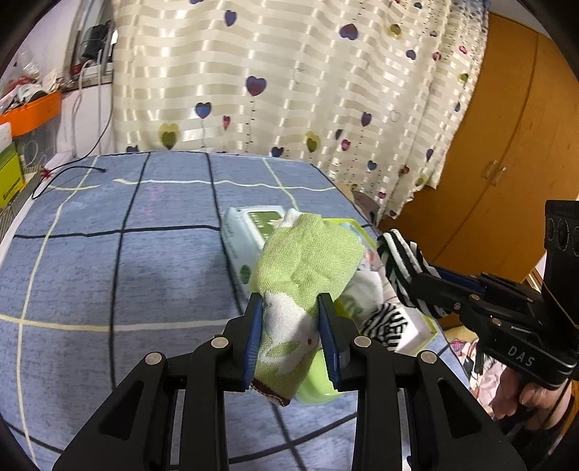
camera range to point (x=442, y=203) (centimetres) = 87.0
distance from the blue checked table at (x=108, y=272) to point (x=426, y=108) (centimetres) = 113.4
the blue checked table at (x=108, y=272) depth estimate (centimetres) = 22.3
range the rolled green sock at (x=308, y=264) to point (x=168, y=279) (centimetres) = 21.3
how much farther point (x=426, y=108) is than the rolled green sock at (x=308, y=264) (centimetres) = 56.5
